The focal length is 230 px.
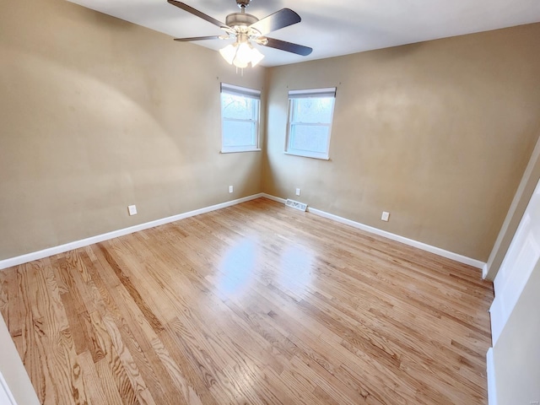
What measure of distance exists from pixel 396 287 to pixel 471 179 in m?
1.39

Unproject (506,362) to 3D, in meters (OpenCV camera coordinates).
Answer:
(1.26, 0.85, 1.22)

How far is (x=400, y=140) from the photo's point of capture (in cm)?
275

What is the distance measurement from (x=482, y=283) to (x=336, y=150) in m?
2.21

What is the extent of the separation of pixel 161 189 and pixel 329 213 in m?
2.50

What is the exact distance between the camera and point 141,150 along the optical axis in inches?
108

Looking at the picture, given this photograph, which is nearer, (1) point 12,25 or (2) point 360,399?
(2) point 360,399

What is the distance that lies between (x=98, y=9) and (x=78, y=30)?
28 centimetres

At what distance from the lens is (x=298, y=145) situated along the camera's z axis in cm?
384

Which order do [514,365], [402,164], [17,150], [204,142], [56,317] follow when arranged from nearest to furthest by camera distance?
[514,365]
[56,317]
[17,150]
[402,164]
[204,142]

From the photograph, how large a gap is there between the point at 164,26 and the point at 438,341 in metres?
3.75

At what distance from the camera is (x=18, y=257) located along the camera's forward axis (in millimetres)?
2176

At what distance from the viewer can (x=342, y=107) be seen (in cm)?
313

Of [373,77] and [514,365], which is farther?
[373,77]

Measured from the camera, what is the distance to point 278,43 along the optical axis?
1.79 meters

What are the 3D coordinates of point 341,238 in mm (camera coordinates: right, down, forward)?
(950, 478, 3033)

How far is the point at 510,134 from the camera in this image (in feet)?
6.95

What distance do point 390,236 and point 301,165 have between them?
169cm

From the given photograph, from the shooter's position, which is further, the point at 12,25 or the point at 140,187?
the point at 140,187

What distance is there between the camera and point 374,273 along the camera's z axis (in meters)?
2.33

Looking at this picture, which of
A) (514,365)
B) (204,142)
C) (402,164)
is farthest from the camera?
(204,142)

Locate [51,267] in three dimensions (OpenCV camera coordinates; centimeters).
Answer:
(-210, 62, 219)

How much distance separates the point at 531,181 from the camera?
6.32 ft
